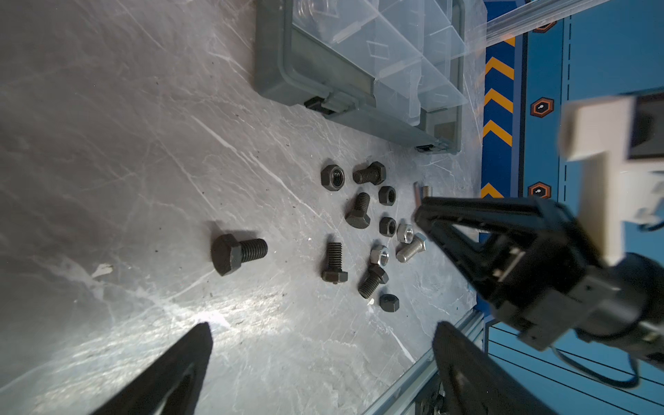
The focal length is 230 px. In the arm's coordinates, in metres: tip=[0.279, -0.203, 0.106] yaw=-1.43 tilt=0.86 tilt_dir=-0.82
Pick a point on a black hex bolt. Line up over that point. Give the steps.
Black hex bolt: pixel (231, 252)
Where the gripper would land: (227, 280)
Offset right in the image ≈ -0.007 m
Offset up in the image ≈ 0.022 m
Image right, in the arm's axes = (cos(yaw), sin(yaw)) = (cos(-1.43), sin(-1.43)) = (0.140, -0.990)
Image up, in the arm's axes = (-sin(yaw), cos(yaw)) = (0.990, 0.140)
Move = offset right · image right + offset up · image up = -0.007 · (0.140, -0.990) + 0.022 · (0.990, 0.140) = (0.021, 0.010) m
Target = tip + move = (0.279, -0.203) + (0.021, 0.010) = (0.300, -0.193) m
Length of the move = √(0.021² + 0.010²) = 0.023 m
Already lined up (within 0.02 m)? 0.023 ≥ 0.02, so no
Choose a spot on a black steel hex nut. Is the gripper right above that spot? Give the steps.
Black steel hex nut: pixel (386, 193)
Where the gripper would land: (227, 280)
Offset right in the image ≈ 0.181 m
Offset up in the image ≈ 0.058 m
Image right, in the arm's axes = (cos(yaw), sin(yaw)) = (cos(-1.43), sin(-1.43)) = (0.140, -0.990)
Image up, in the arm's axes = (-sin(yaw), cos(yaw)) = (0.990, 0.140)
Move = offset right · image right + offset up · image up = 0.181 · (0.140, -0.990) + 0.058 · (0.990, 0.140) = (0.083, -0.171) m
Target = tip + move = (0.279, -0.203) + (0.083, -0.171) = (0.362, -0.374) m
Length of the move = √(0.083² + (-0.171)²) = 0.190 m
Lined up (within 0.02 m)? 0.190 ≥ 0.02, so no
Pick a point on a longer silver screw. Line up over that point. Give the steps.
Longer silver screw: pixel (416, 247)
Where the gripper would land: (227, 280)
Offset right in the image ≈ 0.249 m
Offset up in the image ≈ -0.009 m (as if seen from straight overhead; perspective puts the point's pixel above the landing spot)
Image right, in the arm's axes = (cos(yaw), sin(yaw)) = (cos(-1.43), sin(-1.43)) = (0.140, -0.990)
Image up, in the arm's axes = (-sin(yaw), cos(yaw)) = (0.990, 0.140)
Move = offset right · image right + offset up · image up = 0.249 · (0.140, -0.990) + (-0.009) · (0.990, 0.140) = (0.026, -0.248) m
Target = tip + move = (0.279, -0.203) + (0.026, -0.248) = (0.305, -0.451) m
Length of the move = √(0.026² + (-0.248)²) = 0.249 m
Already lined up (within 0.02 m)? 0.249 ≥ 0.02, so no
